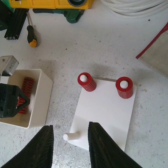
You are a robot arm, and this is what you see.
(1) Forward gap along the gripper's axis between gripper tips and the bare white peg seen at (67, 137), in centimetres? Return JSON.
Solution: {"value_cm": 10.4}
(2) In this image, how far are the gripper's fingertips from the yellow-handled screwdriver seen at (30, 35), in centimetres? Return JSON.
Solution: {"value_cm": 43.8}
